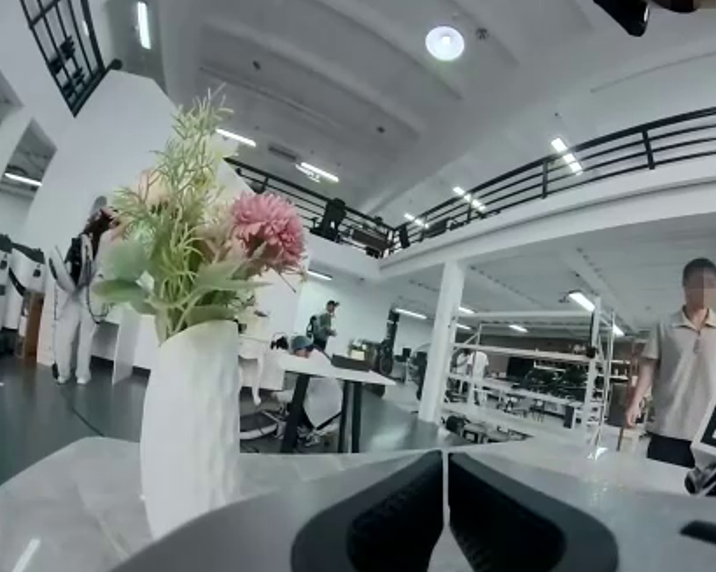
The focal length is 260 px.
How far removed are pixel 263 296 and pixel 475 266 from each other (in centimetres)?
323.2

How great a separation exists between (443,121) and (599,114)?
3116 millimetres

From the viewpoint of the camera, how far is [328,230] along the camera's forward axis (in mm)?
5474

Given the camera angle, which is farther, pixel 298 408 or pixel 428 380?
pixel 428 380

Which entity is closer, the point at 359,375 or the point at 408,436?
the point at 359,375

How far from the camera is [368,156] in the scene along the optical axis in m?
6.877

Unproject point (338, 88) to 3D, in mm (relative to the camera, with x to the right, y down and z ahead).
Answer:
(-627, -4195, 5240)

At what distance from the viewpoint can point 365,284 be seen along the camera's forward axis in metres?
5.976

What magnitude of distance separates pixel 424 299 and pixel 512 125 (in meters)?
3.898

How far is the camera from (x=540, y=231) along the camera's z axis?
7.713ft

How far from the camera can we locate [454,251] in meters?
3.564

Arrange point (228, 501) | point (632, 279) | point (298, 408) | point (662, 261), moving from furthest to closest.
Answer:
1. point (632, 279)
2. point (662, 261)
3. point (298, 408)
4. point (228, 501)

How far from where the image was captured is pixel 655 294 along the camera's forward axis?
2617 millimetres

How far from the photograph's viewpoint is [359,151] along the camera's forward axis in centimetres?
677.0

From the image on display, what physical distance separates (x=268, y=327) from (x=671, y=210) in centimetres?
416.0

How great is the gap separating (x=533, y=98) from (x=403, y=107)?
2.777 m

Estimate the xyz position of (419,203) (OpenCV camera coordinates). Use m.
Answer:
(1.738, -2.506, 7.739)

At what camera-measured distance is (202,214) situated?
187 millimetres

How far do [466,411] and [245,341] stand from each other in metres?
2.667

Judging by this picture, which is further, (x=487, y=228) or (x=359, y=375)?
(x=487, y=228)

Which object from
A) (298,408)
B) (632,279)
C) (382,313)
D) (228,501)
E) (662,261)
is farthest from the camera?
(382,313)

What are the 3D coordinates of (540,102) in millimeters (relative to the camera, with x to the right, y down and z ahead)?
(2568, -3041, 3121)

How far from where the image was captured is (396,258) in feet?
16.241
